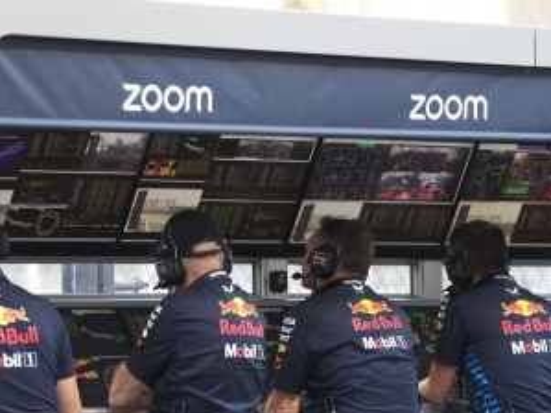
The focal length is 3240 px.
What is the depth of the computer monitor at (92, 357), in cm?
1125.0
